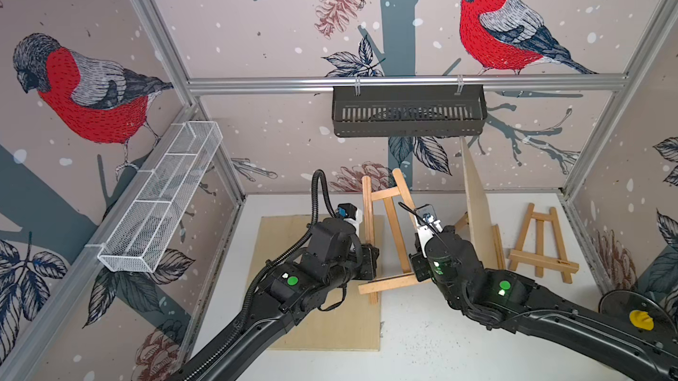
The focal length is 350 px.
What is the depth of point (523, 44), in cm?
89.7
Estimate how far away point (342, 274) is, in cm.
59.7
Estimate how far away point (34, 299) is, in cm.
56.3
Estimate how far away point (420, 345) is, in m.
0.88
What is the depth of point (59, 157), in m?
0.61
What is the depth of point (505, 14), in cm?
84.7
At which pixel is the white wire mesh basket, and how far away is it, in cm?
(135, 245), 70.6 cm
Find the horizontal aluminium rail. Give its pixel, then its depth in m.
(460, 86), 0.917 m
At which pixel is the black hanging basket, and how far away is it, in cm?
(363, 111), 107.8 cm
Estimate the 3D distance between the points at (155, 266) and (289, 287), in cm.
35.0
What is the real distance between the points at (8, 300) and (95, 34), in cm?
51.2
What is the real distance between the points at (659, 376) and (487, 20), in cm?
81.8
